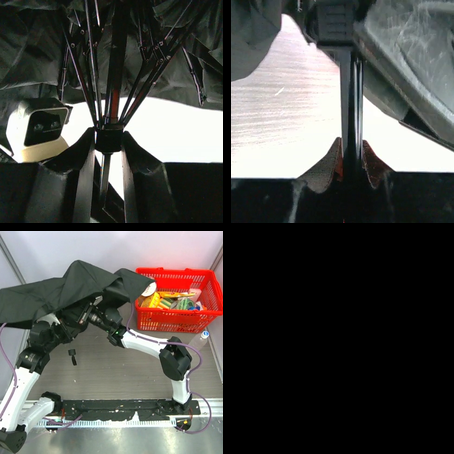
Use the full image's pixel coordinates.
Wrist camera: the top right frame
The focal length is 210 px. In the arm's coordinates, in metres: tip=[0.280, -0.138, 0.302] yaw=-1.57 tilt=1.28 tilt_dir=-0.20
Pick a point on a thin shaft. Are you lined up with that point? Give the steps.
Thin shaft: pixel (351, 93)
Spot straight below the gripper: (351, 143)
Offset right in the image ≈ -0.036 m
Offset up in the image ≈ 0.008 m
Image right, in the arm's axes = (cos(yaw), sin(yaw)) = (cos(-1.57), sin(-1.57)) = (0.001, -1.000)
Image up, in the arm's axes = (-sin(yaw), cos(yaw)) = (1.000, 0.001)
Move = offset right × image right + offset up × image up = -0.036 × (0.001, -1.000) + 0.008 × (1.000, 0.001) = (0.008, 0.036) m
Target = tip + move = (0.280, -0.138) + (0.008, 0.036) = (0.288, -0.102) m
Distance to move = √(0.008² + 0.036²) = 0.037 m
Lined up (within 0.02 m)? 0.037 ≥ 0.02, so no
